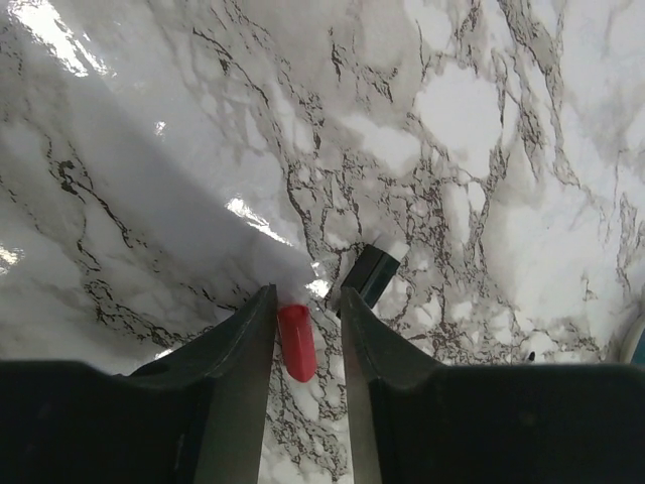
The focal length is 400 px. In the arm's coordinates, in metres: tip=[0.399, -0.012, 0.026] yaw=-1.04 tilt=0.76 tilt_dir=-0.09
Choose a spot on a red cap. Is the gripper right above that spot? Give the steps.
Red cap: at (298, 352)
Spot straight below the gripper: (296, 287)
Error right in the picture ~ -0.003 m
Error up in the picture ~ -0.025 m
Picture right, in the arm's axes = (cos(yaw), sin(yaw)) = (cos(-1.04), sin(-1.04)) = (0.506, -0.862)
Picture up, in the arm's axes = (-sin(yaw), cos(yaw)) = (0.862, 0.506)
Move = error right * picture right + error up * picture up = -0.003 * (0.506, -0.862) + (-0.025) * (0.862, 0.506) = (-0.023, -0.010) m
New position = tip + move = (0.399, -0.012) + (-0.023, -0.010) = (0.376, -0.022) m
Length of the move = sqrt((-0.023)**2 + (-0.010)**2) = 0.025 m
Lined up (within 0.02 m)? 0.025 >= 0.02, so no
